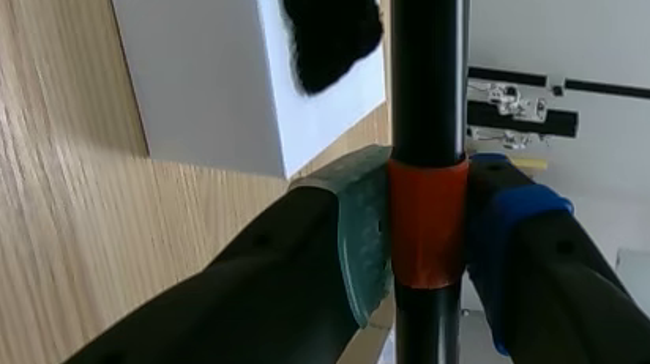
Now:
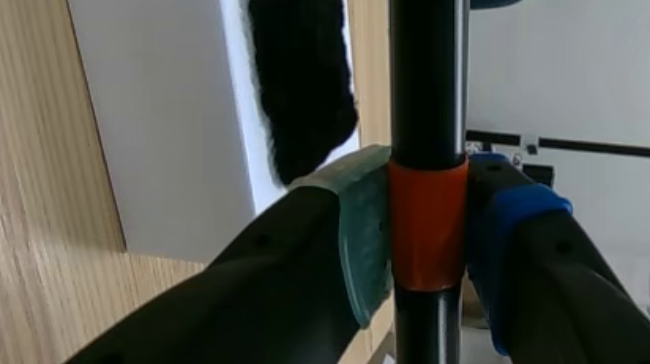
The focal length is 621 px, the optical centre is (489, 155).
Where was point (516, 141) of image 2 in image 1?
[542, 81]
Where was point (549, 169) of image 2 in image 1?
[574, 115]
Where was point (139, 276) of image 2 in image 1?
[162, 184]
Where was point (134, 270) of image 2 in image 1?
[157, 177]
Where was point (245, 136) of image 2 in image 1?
[267, 36]
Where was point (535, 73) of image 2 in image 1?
[564, 15]
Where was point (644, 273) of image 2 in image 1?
out of view
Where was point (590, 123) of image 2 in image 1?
[618, 69]
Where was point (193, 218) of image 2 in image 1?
[214, 122]
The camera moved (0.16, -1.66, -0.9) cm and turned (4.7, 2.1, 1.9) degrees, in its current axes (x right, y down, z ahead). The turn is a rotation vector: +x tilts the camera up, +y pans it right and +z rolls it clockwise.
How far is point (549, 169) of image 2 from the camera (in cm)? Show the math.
Same point in image 1: (574, 115)
Lens distortion: small
Without the rotation = (574, 115) rotated by (-4.7, -2.1, -1.9) degrees = (550, 164)
Shift in y = 164 - 169 = -5 px, too small to triangulate
Depth by eye ≈ 192.1 cm
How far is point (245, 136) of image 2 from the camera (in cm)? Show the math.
Same point in image 1: (267, 36)
Lens distortion: small
Without the rotation = (267, 36) rotated by (-4.7, -2.1, -1.9) degrees = (241, 95)
Shift in y = 95 - 136 = -41 px
Pixels from centre = 95 - 155 = -60 px
Depth = (focal length · move down - pixels from centre · move ahead) / shift = (621 · (-1.66) - (-60) · (-0.9)) / (-41) = (-1030.86 - 54) / (-41) = -1084.86 / (-41) = 26.5 cm
